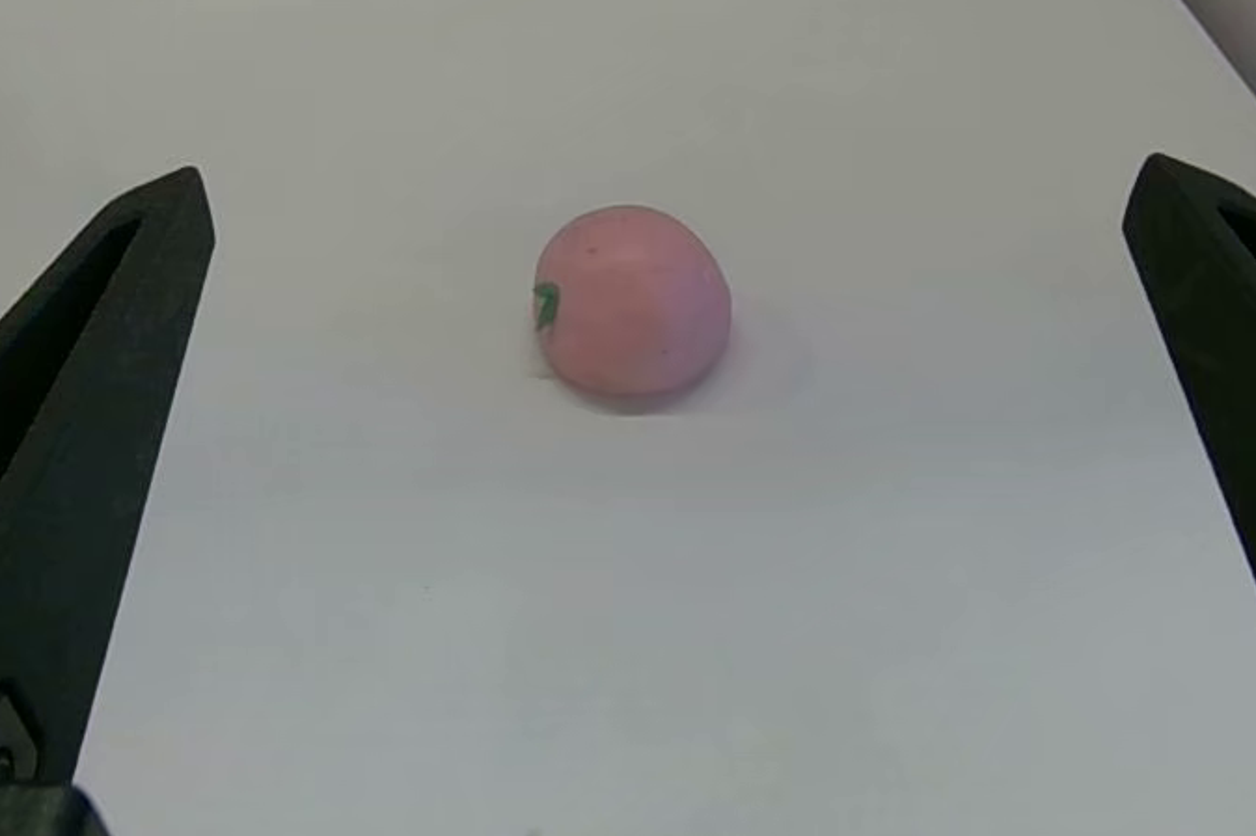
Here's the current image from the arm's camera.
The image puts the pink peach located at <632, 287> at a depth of 343 mm.
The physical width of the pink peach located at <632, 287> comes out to 57 mm.
